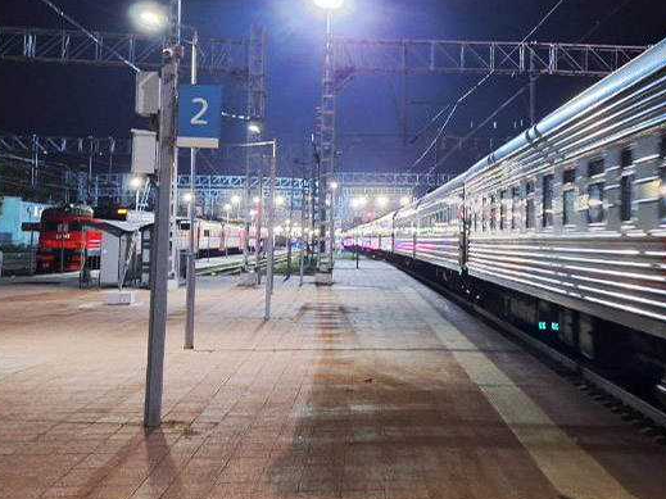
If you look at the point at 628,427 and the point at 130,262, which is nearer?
the point at 628,427

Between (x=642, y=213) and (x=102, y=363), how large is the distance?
7.01 m

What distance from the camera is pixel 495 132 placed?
45513 mm

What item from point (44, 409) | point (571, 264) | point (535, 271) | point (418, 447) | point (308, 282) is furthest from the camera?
point (308, 282)

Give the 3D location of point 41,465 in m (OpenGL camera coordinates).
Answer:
(-1.92, -1.42, -7.26)

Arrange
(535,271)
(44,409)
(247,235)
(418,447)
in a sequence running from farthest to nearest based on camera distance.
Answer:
(247,235) > (535,271) > (44,409) > (418,447)

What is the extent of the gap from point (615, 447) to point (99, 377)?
5.92 metres

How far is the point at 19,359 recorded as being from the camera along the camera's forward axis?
1312 cm

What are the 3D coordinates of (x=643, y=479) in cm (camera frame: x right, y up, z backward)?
(205, -151, -679)

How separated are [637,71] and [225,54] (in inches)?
901

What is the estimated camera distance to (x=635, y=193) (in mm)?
8772

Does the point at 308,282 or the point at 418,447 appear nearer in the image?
the point at 418,447

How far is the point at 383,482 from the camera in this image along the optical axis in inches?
262

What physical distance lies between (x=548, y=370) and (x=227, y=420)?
16.1 feet

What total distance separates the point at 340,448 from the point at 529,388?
370cm

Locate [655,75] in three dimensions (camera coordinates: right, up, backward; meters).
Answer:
(2.75, 1.48, -8.48)

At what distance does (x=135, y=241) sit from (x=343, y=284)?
29.3ft

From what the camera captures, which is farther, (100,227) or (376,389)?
(100,227)

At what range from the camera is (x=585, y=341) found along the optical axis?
1171 centimetres

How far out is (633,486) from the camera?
21.6ft

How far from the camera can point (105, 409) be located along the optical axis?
9.45m

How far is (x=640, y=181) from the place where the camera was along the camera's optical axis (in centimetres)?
864

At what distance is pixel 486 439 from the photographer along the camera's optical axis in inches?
319
